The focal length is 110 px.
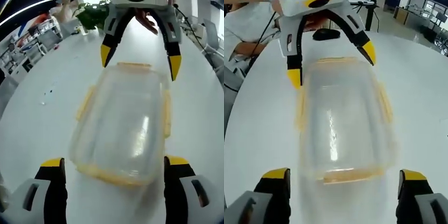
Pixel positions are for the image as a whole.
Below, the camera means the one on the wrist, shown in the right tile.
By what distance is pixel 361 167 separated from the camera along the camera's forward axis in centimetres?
16.4

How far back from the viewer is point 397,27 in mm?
2319

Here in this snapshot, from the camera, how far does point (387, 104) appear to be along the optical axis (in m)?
0.219

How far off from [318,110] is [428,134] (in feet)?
0.792

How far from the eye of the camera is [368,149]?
0.581 feet

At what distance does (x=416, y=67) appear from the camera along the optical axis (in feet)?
0.952

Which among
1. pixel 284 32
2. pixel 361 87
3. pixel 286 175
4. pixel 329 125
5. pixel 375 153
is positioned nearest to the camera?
pixel 286 175

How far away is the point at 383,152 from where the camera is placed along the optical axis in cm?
17.3

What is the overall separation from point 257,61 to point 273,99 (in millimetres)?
231

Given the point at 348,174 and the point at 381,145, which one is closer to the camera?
the point at 348,174

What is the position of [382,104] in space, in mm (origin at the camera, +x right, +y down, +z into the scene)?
(95, -16, 219)

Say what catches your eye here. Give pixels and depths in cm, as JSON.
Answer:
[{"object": "container", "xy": [339, 123], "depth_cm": 20.0}]

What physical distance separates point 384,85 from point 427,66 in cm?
27.1

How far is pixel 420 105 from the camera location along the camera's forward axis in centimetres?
21.7

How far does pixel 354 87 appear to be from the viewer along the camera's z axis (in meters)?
0.238

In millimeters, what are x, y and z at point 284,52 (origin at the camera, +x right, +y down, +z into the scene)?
(-79, -90, 141)

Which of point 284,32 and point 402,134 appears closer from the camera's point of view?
point 284,32

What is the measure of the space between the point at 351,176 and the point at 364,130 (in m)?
0.083
